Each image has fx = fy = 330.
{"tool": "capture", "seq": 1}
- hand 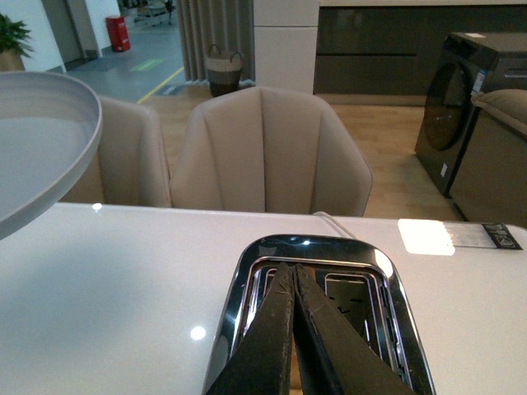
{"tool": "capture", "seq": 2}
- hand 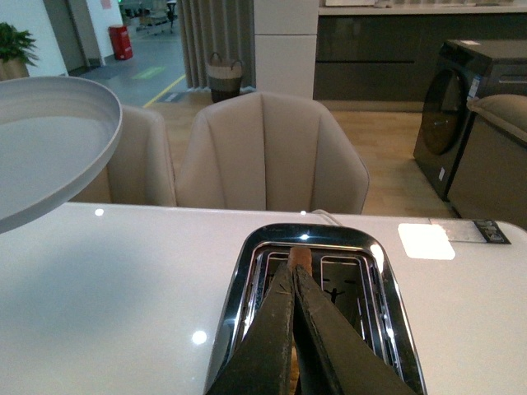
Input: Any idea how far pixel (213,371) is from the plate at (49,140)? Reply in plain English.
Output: Roughly 256 mm.
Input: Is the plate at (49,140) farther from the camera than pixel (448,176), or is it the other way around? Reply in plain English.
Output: It's pixel (448,176).
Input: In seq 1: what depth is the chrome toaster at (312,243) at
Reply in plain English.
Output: Roughly 322 mm from the viewpoint.
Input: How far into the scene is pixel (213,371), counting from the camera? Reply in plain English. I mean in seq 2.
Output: Its depth is about 233 mm.
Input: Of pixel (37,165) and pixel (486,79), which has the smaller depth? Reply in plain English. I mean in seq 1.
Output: Looks like pixel (37,165).
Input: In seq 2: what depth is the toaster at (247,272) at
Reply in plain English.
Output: Around 314 mm.
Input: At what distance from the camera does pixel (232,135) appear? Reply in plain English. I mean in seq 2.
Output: The camera is 851 mm from pixel (232,135).
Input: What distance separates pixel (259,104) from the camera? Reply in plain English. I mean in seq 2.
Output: The camera is 868 mm from pixel (259,104).
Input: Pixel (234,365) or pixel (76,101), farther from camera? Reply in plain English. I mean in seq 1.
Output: Pixel (76,101) is the farther one.
